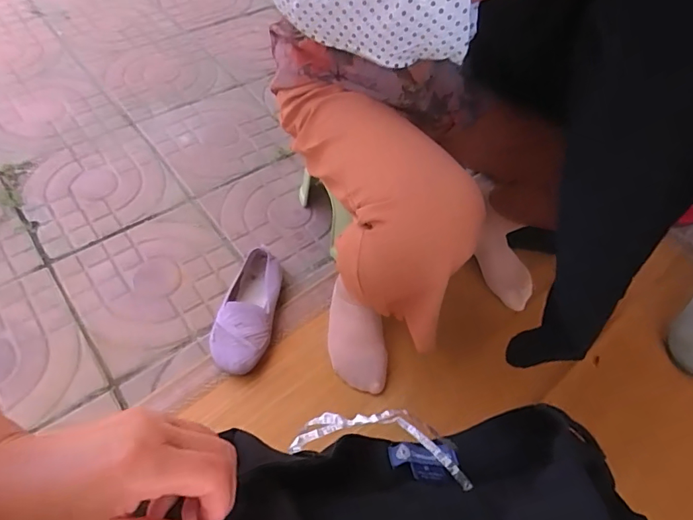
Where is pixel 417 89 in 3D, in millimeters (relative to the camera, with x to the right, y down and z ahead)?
(98, -235, 676)

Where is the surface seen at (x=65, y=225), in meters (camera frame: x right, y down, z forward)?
(-0.583, -0.072, 1.016)

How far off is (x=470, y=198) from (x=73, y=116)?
1122 millimetres

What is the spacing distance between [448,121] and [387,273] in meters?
0.297

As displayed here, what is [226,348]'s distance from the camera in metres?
0.817

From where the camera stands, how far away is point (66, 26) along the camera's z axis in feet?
4.891

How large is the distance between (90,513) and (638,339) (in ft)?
3.141

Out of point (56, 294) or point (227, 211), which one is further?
point (227, 211)

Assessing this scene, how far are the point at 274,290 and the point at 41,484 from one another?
697 millimetres

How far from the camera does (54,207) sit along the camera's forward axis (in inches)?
41.46

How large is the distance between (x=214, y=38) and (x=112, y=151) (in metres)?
0.574

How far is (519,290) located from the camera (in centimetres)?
95.7

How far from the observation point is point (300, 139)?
72.1 cm

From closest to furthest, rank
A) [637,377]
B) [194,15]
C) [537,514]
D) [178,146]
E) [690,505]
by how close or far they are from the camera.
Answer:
1. [537,514]
2. [690,505]
3. [637,377]
4. [178,146]
5. [194,15]

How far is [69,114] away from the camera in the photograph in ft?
4.047

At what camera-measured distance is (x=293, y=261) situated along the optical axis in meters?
1.003

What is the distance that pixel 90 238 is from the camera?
99.4cm

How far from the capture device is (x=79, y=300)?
2.988 feet

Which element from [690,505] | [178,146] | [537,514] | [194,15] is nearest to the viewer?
[537,514]

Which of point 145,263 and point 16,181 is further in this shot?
point 16,181

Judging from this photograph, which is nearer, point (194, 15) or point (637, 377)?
point (637, 377)

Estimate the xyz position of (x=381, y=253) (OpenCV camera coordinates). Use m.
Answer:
(0.042, -0.008, 0.596)

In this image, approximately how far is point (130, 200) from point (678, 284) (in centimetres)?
116.3
